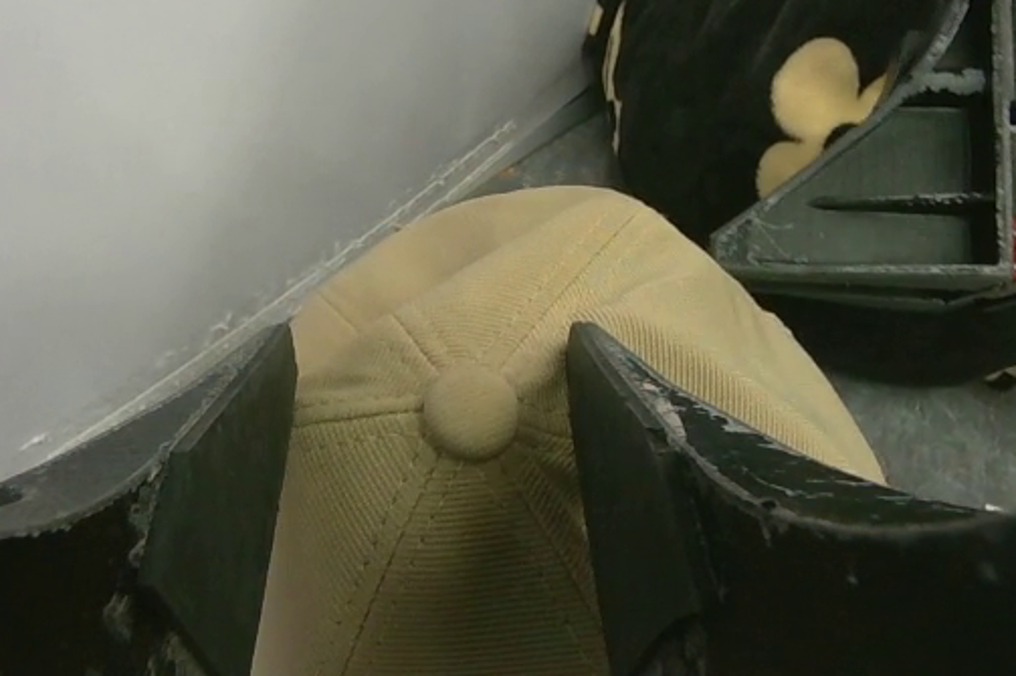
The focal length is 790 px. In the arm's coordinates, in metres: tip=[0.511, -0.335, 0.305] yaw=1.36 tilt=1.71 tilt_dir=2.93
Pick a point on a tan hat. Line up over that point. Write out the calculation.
Tan hat: at (431, 584)
Going straight down, the gripper lands at: (428, 340)
Offset right in the picture ≈ 0.000 m
Offset up in the picture ≈ -0.042 m
Picture right, in the arm's axes = (cos(yaw), sin(yaw)) = (cos(1.36), sin(1.36)) = (0.209, 0.978)
Picture up, in the arm's axes = (-sin(yaw), cos(yaw)) = (-0.978, 0.209)
Move = offset right * picture right + offset up * picture up = 0.000 * (0.209, 0.978) + (-0.042) * (-0.978, 0.209) = (0.041, -0.009) m
Goal = tip + move = (0.511, -0.335) + (0.041, -0.009) = (0.552, -0.344) m
Length of the move = sqrt(0.041^2 + (-0.009)^2) = 0.042 m
Lined up before moving (within 0.02 m)? 0.042 >= 0.02, so no
